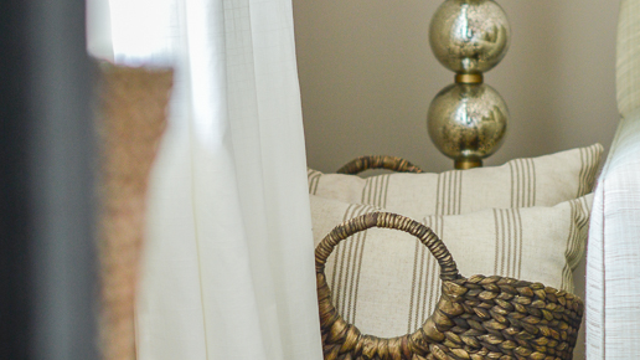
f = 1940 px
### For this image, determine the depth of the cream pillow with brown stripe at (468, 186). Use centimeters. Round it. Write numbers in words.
two hundred thirty-seven centimetres

